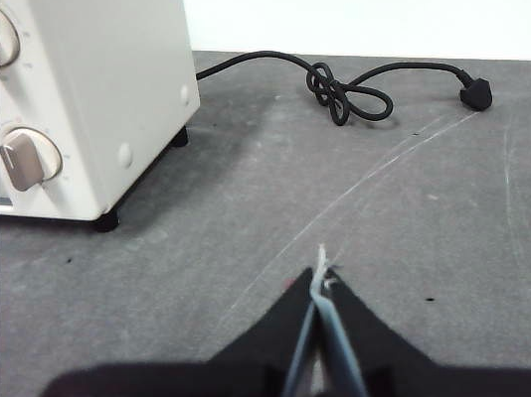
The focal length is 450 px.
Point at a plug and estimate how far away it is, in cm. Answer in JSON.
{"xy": [475, 92], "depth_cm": 52.5}
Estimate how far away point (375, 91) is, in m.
0.52
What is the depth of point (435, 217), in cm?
35.7
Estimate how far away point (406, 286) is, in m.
0.29
